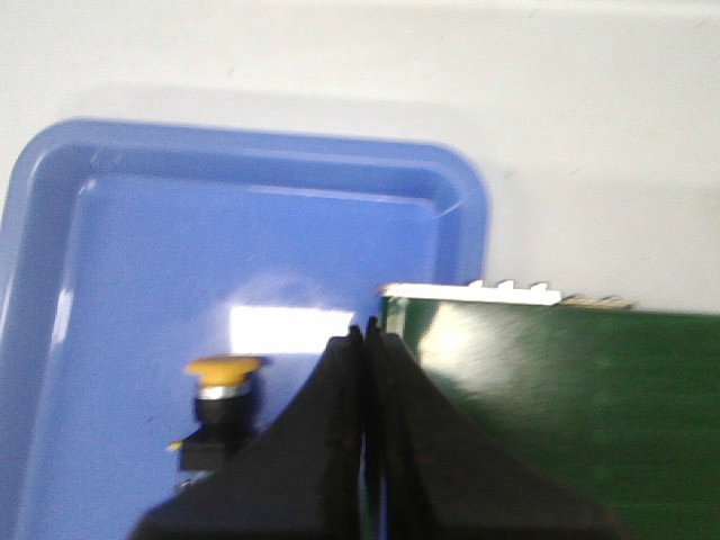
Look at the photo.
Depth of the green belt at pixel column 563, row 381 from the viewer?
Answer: around 23.4 centimetres
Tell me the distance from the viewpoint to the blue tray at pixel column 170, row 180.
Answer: around 31.6 centimetres
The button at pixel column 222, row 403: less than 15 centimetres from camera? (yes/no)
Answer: no
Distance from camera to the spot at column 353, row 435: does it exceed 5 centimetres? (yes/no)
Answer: yes
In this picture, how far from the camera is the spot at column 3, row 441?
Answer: around 28.8 centimetres
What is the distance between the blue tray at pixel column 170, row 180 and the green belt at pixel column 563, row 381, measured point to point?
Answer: around 23.1 centimetres
